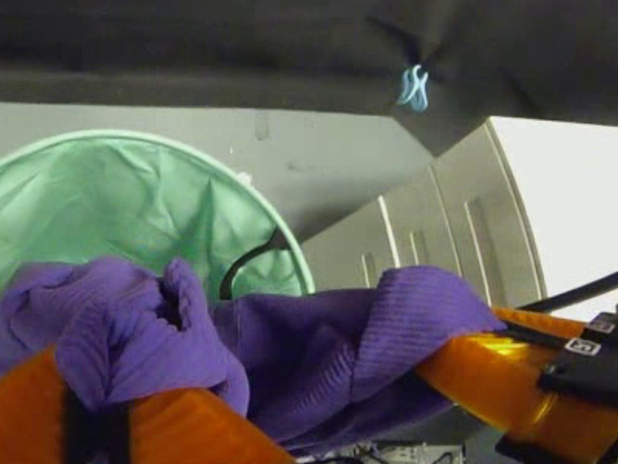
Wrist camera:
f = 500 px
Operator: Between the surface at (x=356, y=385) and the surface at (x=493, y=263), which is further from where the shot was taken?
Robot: surface at (x=493, y=263)
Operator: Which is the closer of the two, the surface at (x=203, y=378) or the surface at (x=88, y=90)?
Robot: surface at (x=203, y=378)
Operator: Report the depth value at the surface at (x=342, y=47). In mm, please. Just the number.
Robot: 975
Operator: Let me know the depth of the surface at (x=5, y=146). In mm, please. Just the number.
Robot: 804
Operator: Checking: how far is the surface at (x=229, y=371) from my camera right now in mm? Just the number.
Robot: 147
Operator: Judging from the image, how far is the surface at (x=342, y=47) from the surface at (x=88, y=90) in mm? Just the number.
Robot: 539
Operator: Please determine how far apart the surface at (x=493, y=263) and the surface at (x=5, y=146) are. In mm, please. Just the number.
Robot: 874
